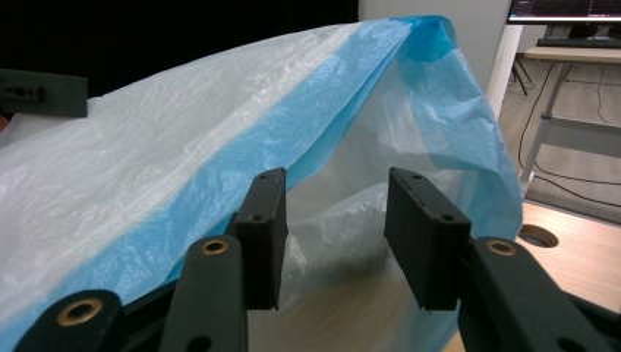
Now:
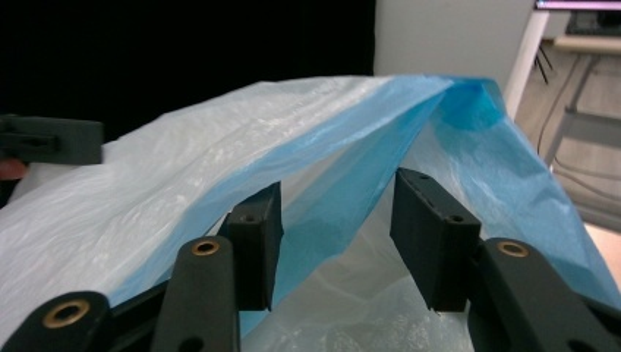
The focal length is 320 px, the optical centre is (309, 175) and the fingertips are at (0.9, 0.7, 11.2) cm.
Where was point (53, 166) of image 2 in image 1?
[37, 119]
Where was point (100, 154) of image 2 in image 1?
[85, 108]
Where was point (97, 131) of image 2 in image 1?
[82, 85]
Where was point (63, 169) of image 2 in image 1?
[47, 123]
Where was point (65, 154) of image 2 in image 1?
[49, 106]
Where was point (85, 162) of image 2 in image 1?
[70, 114]
